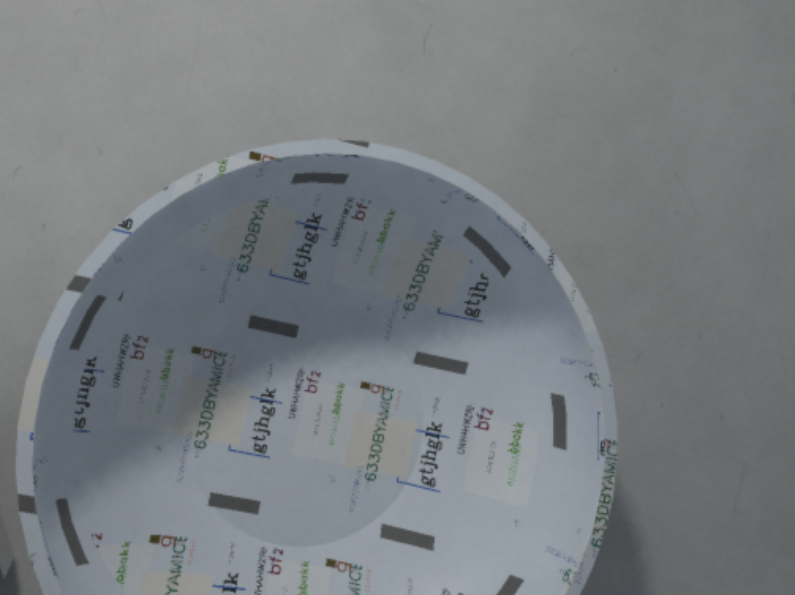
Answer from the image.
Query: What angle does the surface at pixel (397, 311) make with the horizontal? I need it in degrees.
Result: 24
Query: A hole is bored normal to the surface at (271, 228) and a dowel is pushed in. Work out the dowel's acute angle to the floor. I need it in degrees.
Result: 57
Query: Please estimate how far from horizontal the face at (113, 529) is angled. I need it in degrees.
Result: 40
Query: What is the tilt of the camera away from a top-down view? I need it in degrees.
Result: 17
